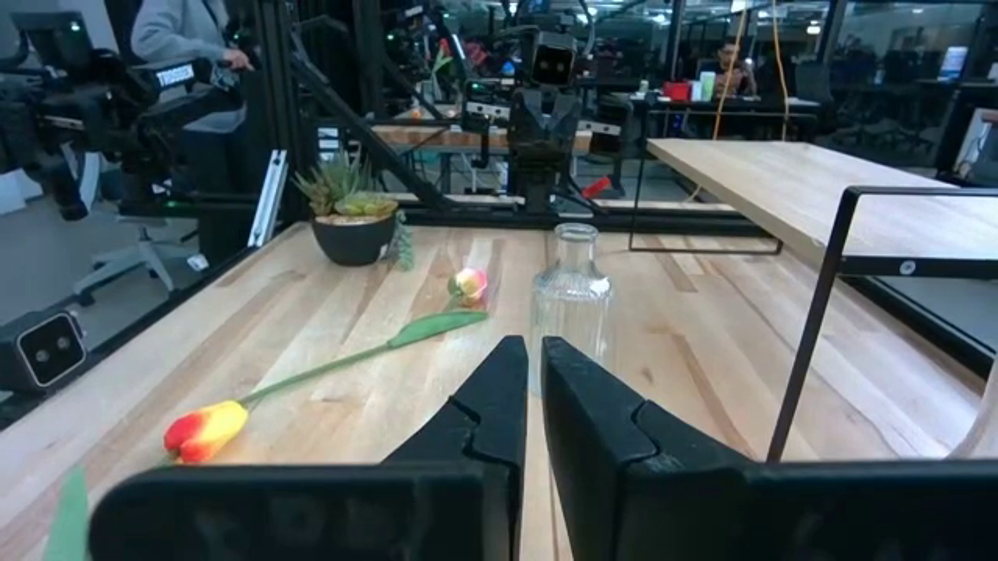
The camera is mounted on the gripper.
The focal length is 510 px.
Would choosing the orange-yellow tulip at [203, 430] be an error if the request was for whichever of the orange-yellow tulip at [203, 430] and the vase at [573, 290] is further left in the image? no
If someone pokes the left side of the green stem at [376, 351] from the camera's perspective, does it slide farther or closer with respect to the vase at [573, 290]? closer
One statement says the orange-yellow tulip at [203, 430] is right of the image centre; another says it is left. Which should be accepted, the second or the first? the second
